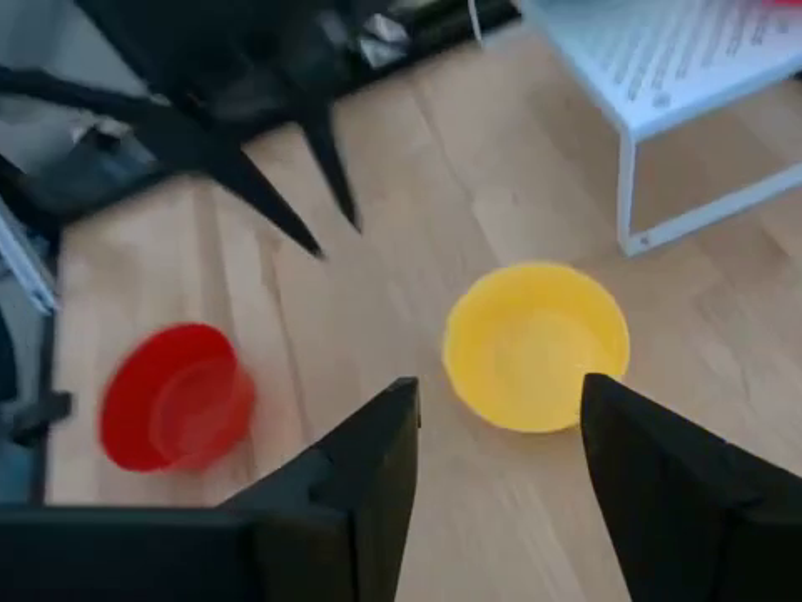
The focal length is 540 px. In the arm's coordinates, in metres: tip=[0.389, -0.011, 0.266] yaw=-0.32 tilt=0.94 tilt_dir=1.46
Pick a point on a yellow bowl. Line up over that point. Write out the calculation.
Yellow bowl: pixel (535, 331)
Spot straight below the gripper: (584, 557)
Error right in the picture: about -0.015 m
Error up in the picture: about 0.149 m
Picture right, in the arm's axes = (cos(yaw), sin(yaw)) = (cos(-0.32), sin(-0.32)) = (0.949, -0.315)
Picture up, in the arm's axes = (-sin(yaw), cos(yaw)) = (0.315, 0.949)
Move = error right * picture right + error up * picture up = -0.015 * (0.949, -0.315) + 0.149 * (0.315, 0.949) = (0.033, 0.146) m
Target = tip + move = (0.389, -0.011) + (0.033, 0.146) = (0.422, 0.135) m
Distance to move = sqrt(0.033^2 + 0.146^2) = 0.150 m
Lined up before moving (within 0.02 m)? 0.150 >= 0.02, so no
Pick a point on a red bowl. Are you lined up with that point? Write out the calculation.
Red bowl: pixel (179, 398)
Spot straight below the gripper: (584, 557)
Error right in the picture: about -0.313 m
Error up in the picture: about 0.129 m
Picture right, in the arm's axes = (cos(yaw), sin(yaw)) = (cos(-0.32), sin(-0.32)) = (0.949, -0.315)
Picture up, in the arm's axes = (-sin(yaw), cos(yaw)) = (0.315, 0.949)
Move = error right * picture right + error up * picture up = -0.313 * (0.949, -0.315) + 0.129 * (0.315, 0.949) = (-0.256, 0.221) m
Target = tip + move = (0.389, -0.011) + (-0.256, 0.221) = (0.133, 0.210) m
Distance to move = sqrt((-0.256)^2 + 0.221^2) = 0.338 m
Lined up (within 0.02 m)? 0.338 >= 0.02, so no
